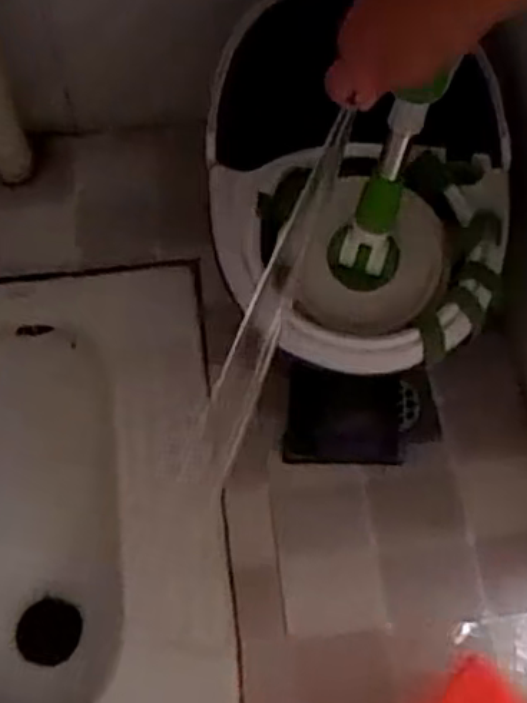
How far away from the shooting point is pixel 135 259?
3.294ft

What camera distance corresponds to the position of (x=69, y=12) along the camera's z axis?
38.24 inches

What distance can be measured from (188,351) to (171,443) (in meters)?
0.102

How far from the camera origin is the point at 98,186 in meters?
1.017

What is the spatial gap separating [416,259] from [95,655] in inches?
22.76

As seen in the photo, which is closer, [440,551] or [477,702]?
[477,702]

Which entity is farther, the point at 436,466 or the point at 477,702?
the point at 436,466

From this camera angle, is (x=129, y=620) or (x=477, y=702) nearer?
(x=477, y=702)

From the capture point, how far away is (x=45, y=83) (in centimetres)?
102.9

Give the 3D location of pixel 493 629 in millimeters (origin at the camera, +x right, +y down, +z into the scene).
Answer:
(225, 270, 861)

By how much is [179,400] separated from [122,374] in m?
0.077

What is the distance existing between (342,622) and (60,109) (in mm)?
693

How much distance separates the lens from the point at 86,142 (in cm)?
105.2

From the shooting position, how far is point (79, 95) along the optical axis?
3.431 feet

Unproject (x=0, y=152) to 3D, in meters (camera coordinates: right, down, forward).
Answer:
(-0.310, -0.235, 0.975)

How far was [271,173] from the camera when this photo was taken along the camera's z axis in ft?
2.579

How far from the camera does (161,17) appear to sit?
3.215ft

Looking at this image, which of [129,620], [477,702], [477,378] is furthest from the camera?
[477,378]

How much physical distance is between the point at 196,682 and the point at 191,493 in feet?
0.587

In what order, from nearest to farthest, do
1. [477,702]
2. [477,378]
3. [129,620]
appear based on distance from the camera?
[477,702] → [129,620] → [477,378]

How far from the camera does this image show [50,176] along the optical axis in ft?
3.383

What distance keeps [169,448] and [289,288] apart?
293mm

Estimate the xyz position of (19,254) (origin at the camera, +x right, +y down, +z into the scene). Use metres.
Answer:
(-0.289, -0.116, 0.987)
